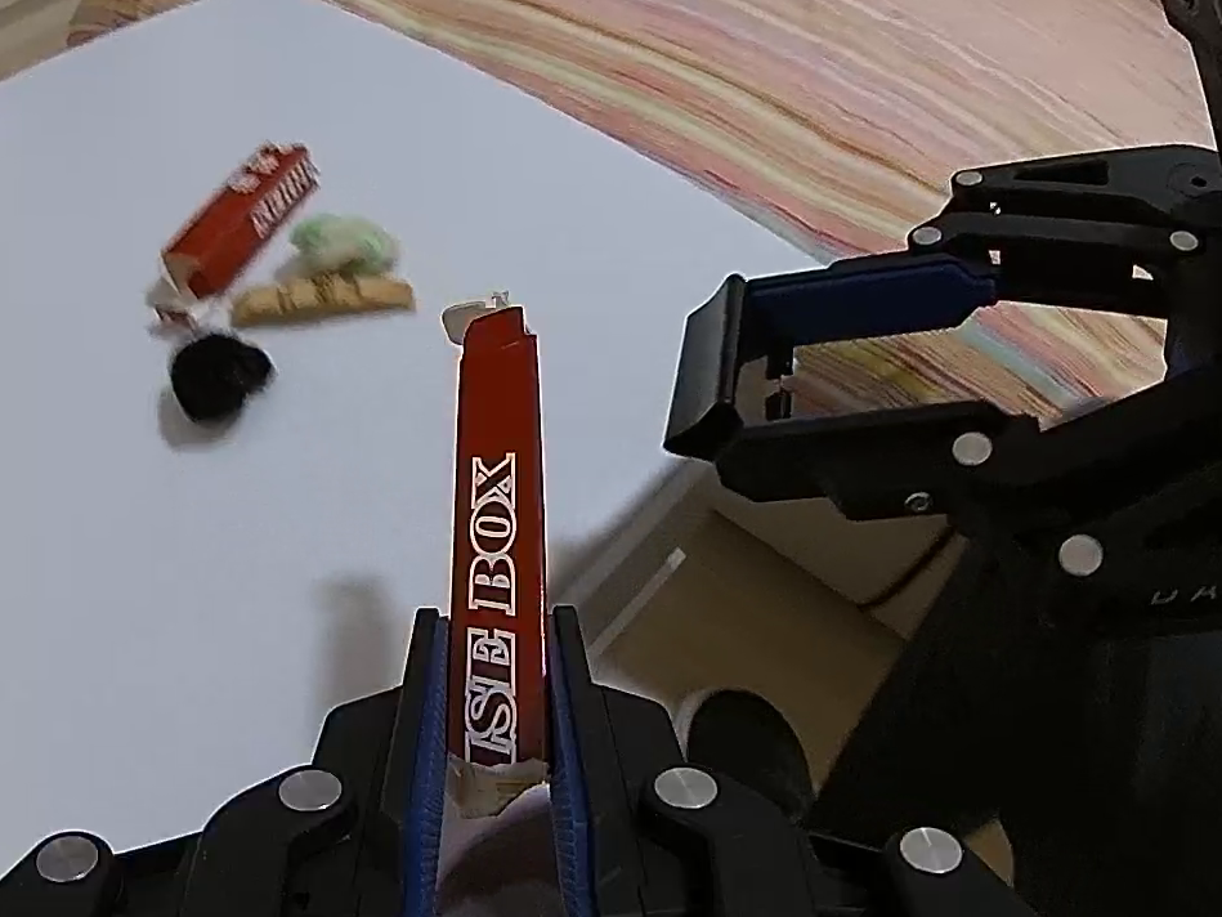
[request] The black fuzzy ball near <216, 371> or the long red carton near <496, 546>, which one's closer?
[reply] The long red carton, by the look of it.
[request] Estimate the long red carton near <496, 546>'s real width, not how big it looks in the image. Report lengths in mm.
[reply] About 15 mm across.
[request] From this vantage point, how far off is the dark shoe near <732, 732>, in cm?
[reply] About 62 cm.
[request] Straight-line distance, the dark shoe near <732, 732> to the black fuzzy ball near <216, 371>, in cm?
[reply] Around 57 cm, point to point.
